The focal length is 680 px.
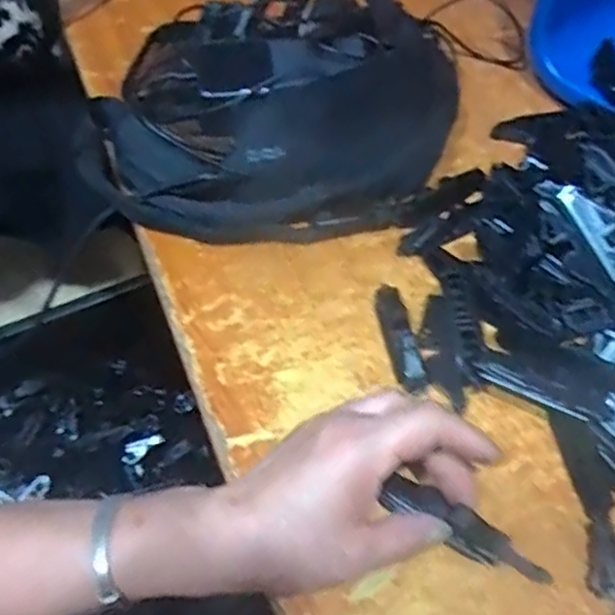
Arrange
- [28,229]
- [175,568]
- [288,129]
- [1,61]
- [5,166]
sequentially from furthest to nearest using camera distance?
[28,229] > [5,166] > [1,61] > [288,129] > [175,568]

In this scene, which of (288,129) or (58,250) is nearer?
(288,129)

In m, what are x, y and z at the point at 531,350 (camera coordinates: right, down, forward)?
(0.131, 0.025, 0.397)

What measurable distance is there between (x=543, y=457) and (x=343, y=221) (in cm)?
20.7

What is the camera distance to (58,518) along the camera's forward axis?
1.043ft

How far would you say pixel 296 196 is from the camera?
1.578 feet

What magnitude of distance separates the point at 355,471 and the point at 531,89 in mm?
437

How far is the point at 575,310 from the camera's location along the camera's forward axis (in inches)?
16.35

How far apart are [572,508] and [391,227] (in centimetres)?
22.1

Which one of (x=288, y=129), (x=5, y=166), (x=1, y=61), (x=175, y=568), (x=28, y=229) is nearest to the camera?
(x=175, y=568)

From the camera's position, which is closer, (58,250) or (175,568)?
(175,568)

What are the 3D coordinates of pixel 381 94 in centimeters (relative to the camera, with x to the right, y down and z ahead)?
(5.2, -15.0, 47.7)

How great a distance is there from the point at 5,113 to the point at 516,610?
2.099ft

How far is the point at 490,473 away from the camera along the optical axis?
15.01 inches

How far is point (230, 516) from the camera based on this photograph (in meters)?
0.309

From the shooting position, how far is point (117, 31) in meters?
0.628

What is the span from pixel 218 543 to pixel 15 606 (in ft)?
0.310

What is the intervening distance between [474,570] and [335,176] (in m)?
0.271

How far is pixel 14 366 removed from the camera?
0.804m

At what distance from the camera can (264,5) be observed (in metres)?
0.555

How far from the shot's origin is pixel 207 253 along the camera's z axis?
475 millimetres

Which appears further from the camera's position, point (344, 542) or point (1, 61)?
point (1, 61)

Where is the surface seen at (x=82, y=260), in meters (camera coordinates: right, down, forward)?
(-0.310, -0.065, 0.946)
